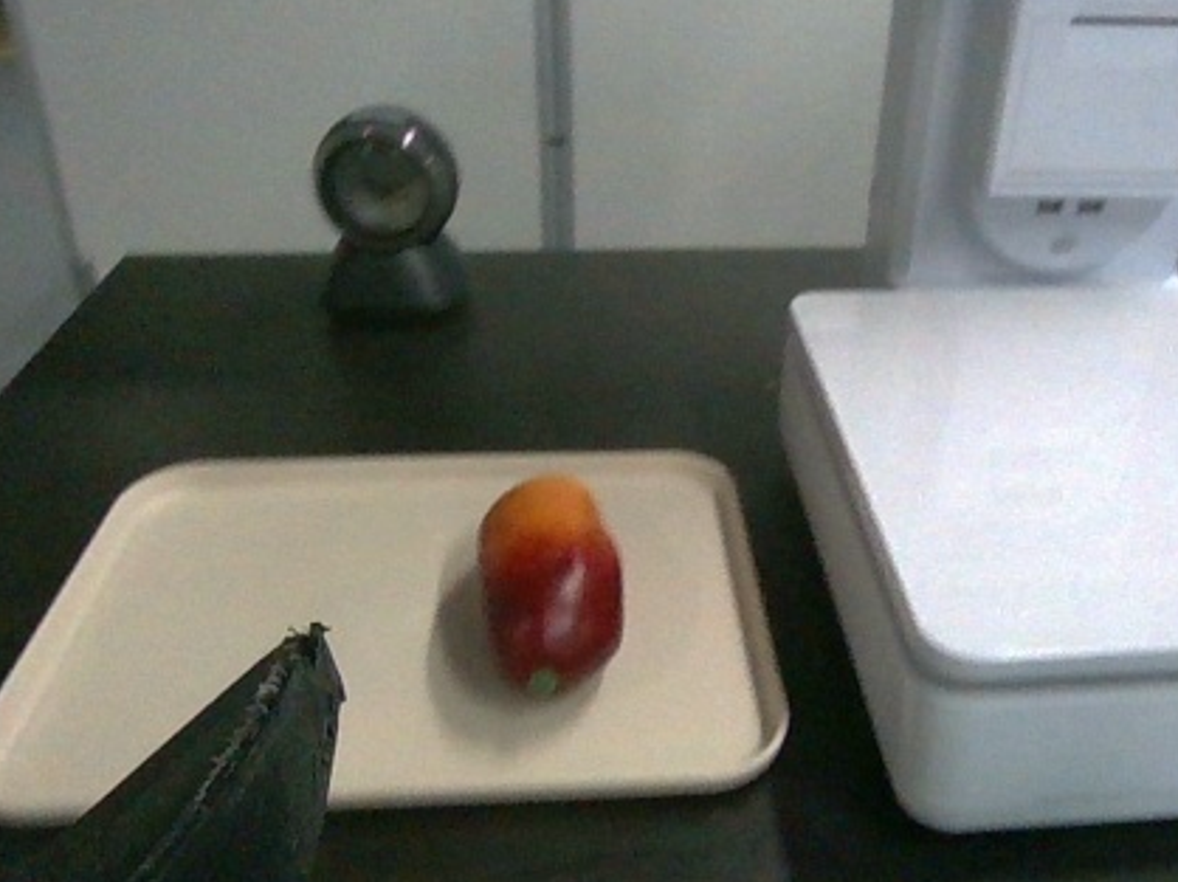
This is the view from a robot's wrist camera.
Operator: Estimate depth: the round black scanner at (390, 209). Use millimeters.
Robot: That's 735 millimeters.
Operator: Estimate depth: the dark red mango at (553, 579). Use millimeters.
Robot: That's 439 millimeters.
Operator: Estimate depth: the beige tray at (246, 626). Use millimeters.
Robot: That's 490 millimeters.
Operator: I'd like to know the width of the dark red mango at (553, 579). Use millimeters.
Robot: It measures about 54 millimeters.
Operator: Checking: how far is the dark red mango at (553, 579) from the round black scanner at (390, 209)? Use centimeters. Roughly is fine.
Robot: Estimated: 38 centimeters.
